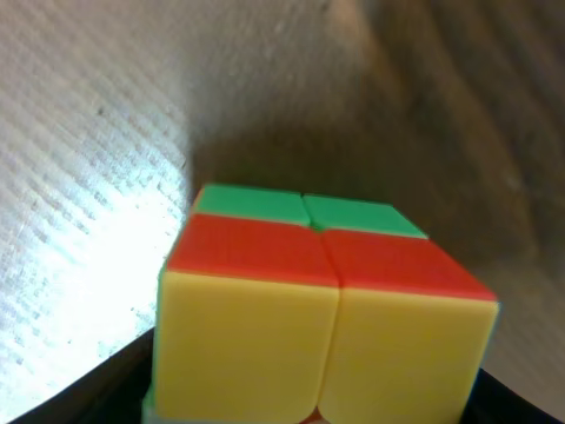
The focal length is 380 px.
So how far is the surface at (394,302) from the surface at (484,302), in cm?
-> 1.5 centimetres.
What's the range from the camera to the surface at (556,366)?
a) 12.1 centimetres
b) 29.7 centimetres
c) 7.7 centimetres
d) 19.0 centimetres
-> a
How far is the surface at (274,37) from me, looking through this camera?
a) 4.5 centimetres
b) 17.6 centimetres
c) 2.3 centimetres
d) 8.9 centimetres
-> d
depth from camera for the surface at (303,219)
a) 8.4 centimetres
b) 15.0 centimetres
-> a
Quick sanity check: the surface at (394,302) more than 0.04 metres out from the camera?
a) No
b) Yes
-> b
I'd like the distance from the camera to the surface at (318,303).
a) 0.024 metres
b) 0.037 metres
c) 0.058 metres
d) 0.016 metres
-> c
